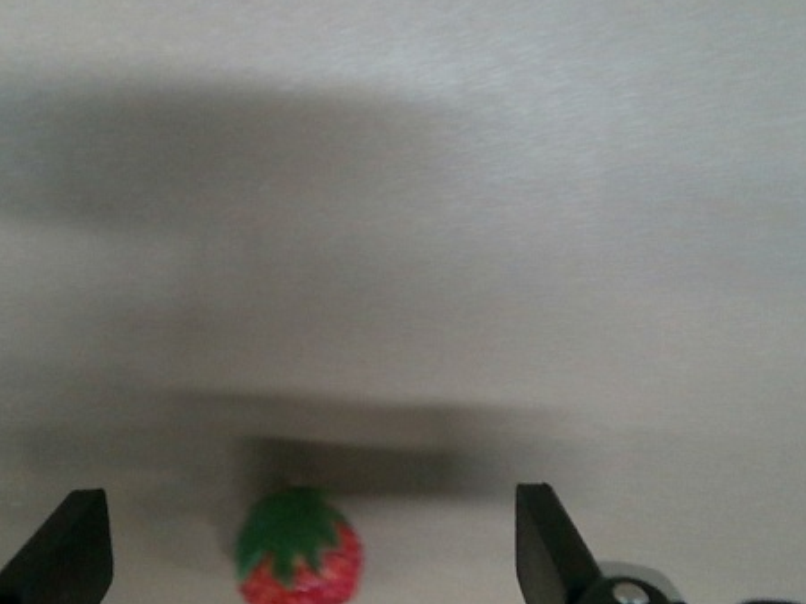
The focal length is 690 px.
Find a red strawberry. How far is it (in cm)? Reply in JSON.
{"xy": [299, 551], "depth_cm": 16.9}
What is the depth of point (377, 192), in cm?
16.7
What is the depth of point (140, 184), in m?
0.17
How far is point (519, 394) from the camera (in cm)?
17.8
